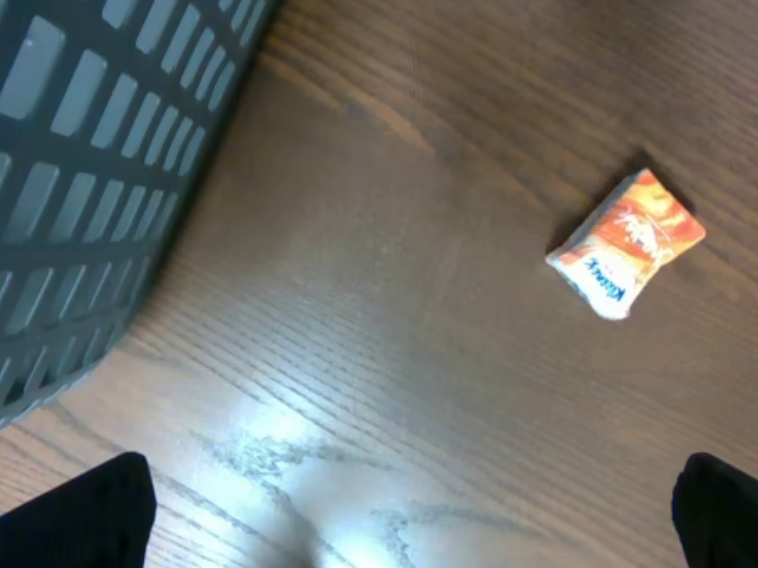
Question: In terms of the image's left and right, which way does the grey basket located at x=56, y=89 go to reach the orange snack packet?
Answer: Right

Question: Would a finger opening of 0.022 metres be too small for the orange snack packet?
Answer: Yes

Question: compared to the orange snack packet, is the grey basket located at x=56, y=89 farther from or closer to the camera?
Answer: Closer

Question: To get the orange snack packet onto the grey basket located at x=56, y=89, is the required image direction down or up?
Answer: Up

